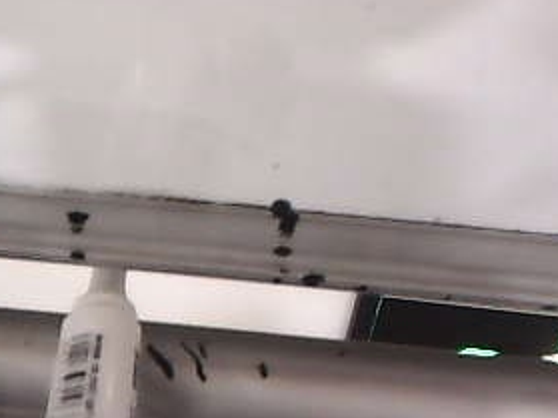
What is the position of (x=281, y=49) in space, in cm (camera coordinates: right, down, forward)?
(0.0, -2.5, 13.9)

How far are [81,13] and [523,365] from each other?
10.6 cm

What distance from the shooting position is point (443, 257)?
0.547 ft

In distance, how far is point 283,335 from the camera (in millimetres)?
177

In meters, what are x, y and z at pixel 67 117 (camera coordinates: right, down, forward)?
(-0.035, -0.015, 0.149)

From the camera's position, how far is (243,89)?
14.5cm

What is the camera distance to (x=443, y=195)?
162 millimetres

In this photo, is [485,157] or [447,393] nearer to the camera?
[485,157]

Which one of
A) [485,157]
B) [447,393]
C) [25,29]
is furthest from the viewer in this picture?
[447,393]

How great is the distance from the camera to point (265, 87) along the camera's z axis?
145 mm

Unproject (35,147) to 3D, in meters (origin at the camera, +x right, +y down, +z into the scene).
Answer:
(-0.042, -0.011, 0.154)

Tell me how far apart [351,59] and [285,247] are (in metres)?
0.040

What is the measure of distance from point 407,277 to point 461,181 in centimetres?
2.1

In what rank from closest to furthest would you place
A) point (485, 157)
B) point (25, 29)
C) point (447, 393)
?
point (25, 29)
point (485, 157)
point (447, 393)

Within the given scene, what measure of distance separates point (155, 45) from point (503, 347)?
0.293 feet

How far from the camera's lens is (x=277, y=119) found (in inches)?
5.89

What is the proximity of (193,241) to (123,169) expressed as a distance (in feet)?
0.061

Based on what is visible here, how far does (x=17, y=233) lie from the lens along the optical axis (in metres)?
0.163

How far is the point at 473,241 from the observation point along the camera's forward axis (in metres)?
0.165

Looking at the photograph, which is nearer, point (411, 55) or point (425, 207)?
point (411, 55)

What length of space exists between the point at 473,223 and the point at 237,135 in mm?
45

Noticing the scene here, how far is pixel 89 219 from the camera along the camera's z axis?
0.531 feet

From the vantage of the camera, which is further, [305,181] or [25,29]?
[305,181]
